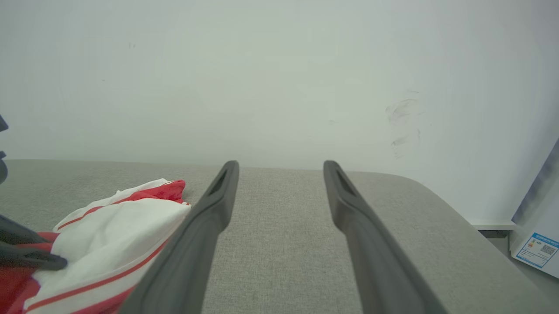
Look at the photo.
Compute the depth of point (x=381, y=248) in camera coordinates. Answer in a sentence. Measured from the camera, point (x=381, y=248) is 6.3 centimeters away.
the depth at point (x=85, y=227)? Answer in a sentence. Point (x=85, y=227) has a depth from the camera of 22.2 centimeters.
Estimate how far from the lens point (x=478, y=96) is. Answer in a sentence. Looking through the camera, point (x=478, y=96) is about 57.7 centimeters away.
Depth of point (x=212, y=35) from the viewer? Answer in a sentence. Looking through the camera, point (x=212, y=35) is about 53.7 centimeters away.
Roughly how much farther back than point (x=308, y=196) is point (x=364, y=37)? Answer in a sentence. Taking point (x=308, y=196) as the reference, point (x=364, y=37) is farther away by 15.5 centimeters.
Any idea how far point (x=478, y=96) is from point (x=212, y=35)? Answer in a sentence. A straight line from point (x=478, y=96) to point (x=212, y=35) would be 74.8 centimeters long.
